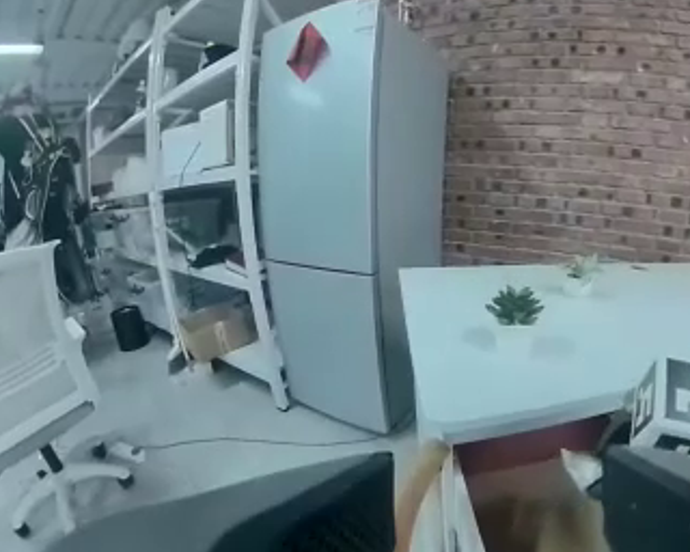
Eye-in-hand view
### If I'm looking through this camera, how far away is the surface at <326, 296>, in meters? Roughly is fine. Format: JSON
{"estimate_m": 1.18}

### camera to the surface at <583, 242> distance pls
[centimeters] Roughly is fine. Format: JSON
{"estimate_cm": 105}

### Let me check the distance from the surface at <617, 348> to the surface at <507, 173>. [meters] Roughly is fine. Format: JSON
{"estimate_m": 1.05}

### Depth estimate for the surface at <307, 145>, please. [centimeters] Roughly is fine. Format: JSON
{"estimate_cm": 108}

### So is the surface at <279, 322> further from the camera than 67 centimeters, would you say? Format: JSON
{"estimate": true}

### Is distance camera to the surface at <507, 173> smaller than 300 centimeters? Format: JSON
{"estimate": true}

